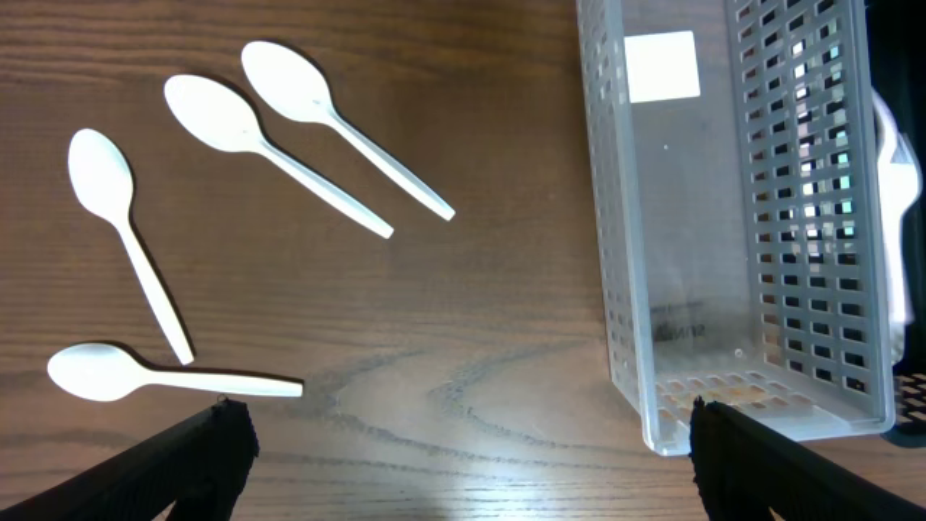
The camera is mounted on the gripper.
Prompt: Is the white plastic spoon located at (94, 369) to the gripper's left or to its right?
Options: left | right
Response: left

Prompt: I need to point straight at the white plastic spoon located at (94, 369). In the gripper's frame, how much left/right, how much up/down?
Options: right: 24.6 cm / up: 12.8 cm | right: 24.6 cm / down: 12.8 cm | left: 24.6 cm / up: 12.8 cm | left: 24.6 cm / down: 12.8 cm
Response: left: 24.6 cm / down: 12.8 cm

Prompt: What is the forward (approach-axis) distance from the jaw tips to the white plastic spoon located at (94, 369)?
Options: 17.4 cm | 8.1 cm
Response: 17.4 cm

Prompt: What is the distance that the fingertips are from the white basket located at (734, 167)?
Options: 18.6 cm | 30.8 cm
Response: 30.8 cm

